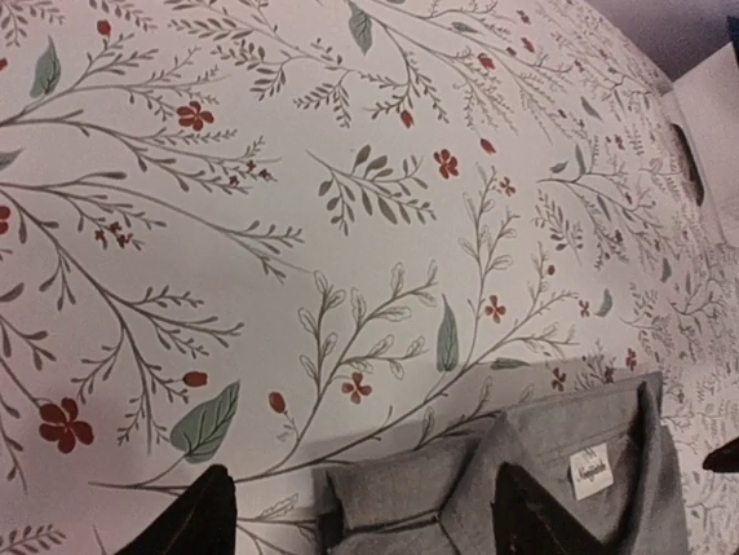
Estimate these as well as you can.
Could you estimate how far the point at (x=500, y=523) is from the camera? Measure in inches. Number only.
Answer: 3
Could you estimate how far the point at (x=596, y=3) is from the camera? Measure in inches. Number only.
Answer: 18
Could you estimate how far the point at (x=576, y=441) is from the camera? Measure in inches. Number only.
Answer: 7
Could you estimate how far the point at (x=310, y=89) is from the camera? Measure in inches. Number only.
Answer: 8
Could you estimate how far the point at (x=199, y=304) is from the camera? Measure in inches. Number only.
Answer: 6
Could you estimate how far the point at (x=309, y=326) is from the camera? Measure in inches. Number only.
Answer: 7
